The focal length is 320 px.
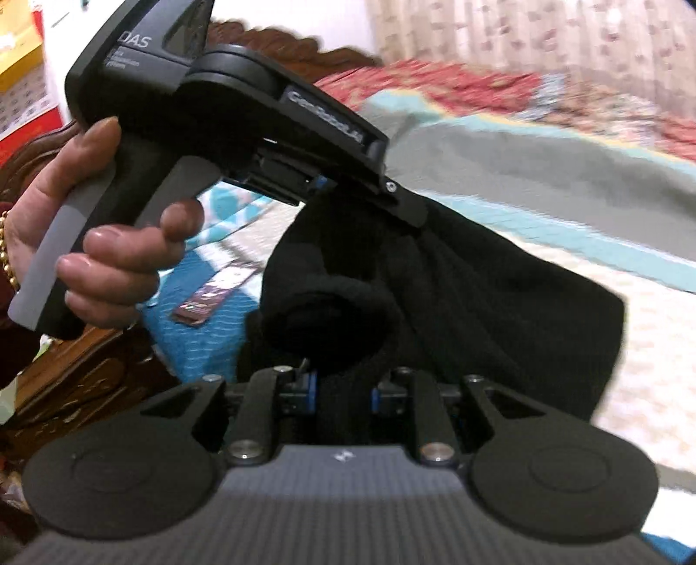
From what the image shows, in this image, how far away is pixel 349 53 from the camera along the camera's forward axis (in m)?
1.195

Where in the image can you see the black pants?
(456, 304)

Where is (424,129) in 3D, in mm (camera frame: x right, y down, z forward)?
(202, -370, 725)

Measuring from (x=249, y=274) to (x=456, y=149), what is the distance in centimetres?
52.7

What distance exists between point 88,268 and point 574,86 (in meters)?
1.154

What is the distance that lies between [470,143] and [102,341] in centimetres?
88.0

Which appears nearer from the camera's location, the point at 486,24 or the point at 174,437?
the point at 174,437

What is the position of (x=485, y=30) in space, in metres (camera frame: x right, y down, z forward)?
(0.589, -1.024, 0.949)

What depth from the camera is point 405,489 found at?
0.046 metres

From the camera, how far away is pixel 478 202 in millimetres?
502

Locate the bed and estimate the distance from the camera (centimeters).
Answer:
[544,173], 52.1 centimeters

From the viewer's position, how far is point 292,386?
0.309ft

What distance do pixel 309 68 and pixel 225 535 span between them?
137.4 cm

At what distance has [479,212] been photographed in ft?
1.553

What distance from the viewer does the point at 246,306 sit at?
37.8cm

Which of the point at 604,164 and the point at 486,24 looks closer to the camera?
the point at 604,164

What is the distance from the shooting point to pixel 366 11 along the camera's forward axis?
3.955 feet

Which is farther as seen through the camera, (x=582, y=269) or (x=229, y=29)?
(x=229, y=29)

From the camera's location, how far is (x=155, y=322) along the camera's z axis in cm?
41.6

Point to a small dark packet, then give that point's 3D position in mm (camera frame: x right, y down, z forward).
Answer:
(209, 300), at (-178, 27, 411)
